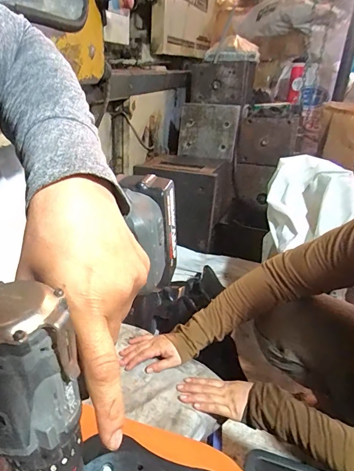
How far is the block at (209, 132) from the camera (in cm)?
157.8
